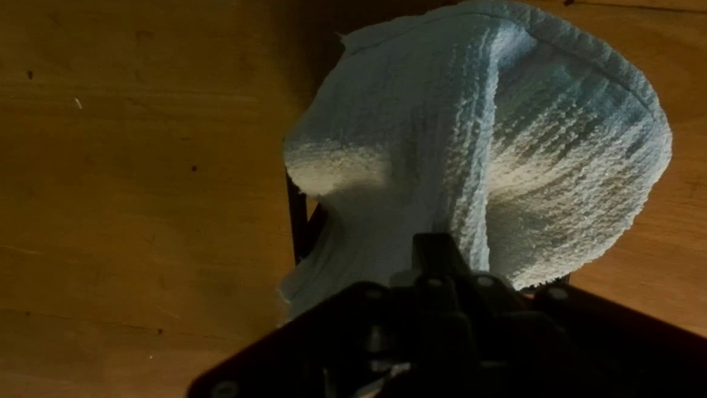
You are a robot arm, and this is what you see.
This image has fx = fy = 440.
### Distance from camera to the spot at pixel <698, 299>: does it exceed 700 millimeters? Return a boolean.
False

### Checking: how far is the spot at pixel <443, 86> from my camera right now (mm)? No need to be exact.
~172 millimeters.

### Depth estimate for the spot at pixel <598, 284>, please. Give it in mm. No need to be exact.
~353 millimeters.

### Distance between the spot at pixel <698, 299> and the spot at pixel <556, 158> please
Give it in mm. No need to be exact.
~272 millimeters.

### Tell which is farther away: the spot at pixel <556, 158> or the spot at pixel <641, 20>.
The spot at pixel <641, 20>.

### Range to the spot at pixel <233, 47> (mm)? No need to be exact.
~320 millimeters.

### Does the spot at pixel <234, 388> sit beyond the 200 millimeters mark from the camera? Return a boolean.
False

